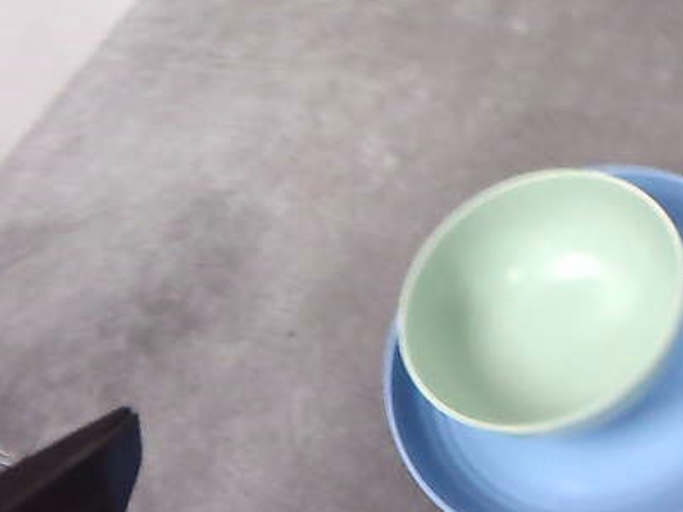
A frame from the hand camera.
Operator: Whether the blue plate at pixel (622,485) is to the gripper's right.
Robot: yes
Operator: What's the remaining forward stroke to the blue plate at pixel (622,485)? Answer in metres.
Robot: around 0.175 m
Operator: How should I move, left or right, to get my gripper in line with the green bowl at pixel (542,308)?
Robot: right
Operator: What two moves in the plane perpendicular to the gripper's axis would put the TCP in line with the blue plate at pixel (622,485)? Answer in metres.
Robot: right 0.088 m and down 0.150 m
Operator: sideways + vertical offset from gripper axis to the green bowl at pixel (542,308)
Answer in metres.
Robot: right 0.063 m and down 0.106 m
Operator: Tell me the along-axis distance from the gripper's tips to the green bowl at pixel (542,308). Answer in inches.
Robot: around 10.3 in
